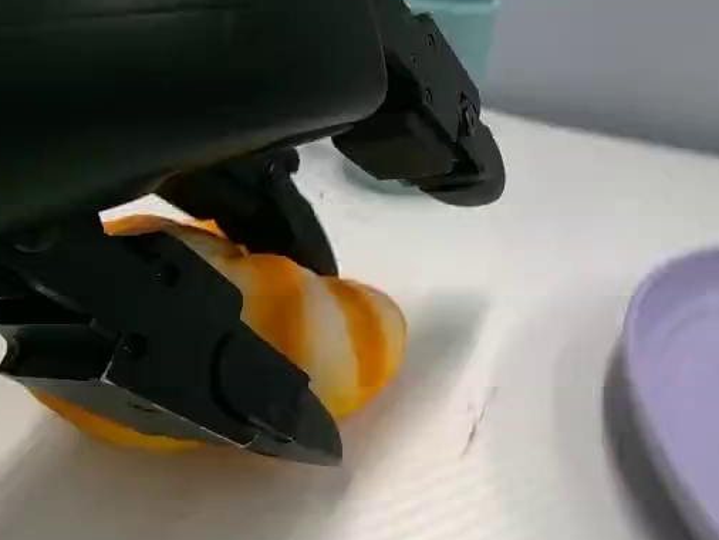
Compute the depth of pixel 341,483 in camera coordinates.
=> 0.160 m.
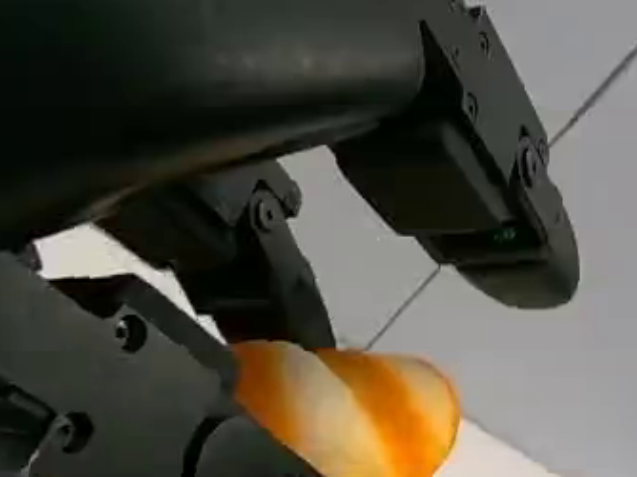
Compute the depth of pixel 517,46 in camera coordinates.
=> 0.388 m.
